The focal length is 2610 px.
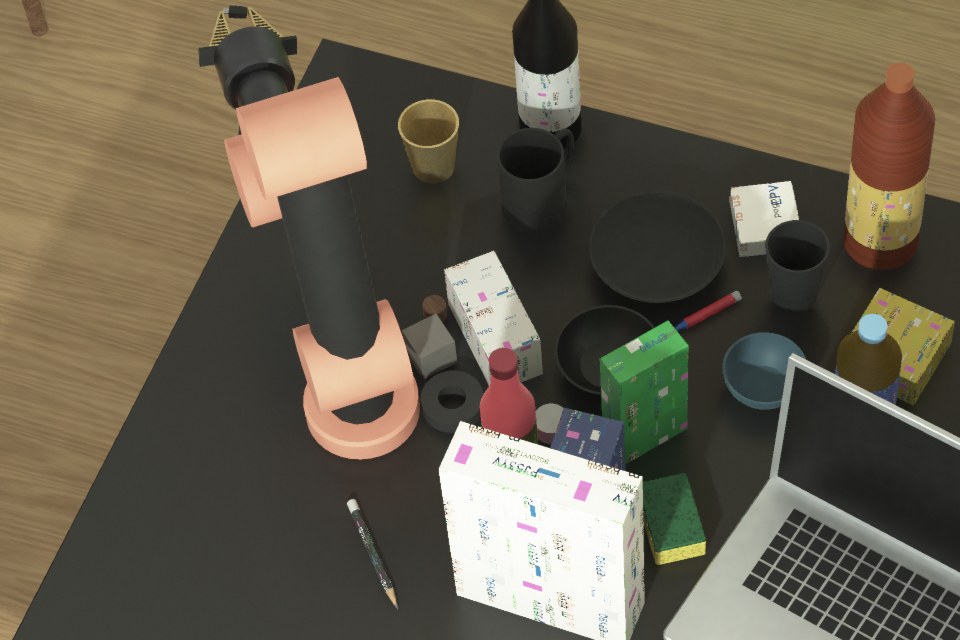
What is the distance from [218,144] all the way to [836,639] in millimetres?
1624

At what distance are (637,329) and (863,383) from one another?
305mm

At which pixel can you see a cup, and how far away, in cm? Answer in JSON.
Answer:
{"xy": [430, 139], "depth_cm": 317.6}

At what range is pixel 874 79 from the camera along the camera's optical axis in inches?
159.90

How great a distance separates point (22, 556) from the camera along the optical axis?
12.090 feet

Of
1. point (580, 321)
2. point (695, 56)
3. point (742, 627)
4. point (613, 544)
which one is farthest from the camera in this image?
point (695, 56)

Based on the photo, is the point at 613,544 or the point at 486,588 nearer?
the point at 613,544

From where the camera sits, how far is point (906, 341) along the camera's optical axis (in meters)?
2.947

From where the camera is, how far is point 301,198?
8.819ft

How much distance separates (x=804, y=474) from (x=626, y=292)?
1.073 feet

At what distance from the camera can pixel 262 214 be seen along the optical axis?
2776mm

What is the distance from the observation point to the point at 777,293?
9.861ft

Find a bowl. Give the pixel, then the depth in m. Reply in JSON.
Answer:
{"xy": [758, 369], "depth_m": 2.989}

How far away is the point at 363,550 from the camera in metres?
2.895

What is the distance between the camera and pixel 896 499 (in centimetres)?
279.2

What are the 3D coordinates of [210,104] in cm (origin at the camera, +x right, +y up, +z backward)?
(-42.4, 33.9, -411.3)

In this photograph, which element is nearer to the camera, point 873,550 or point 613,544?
point 613,544

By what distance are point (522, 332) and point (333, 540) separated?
316mm

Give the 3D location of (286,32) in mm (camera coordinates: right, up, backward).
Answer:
(-310, 460, -4185)
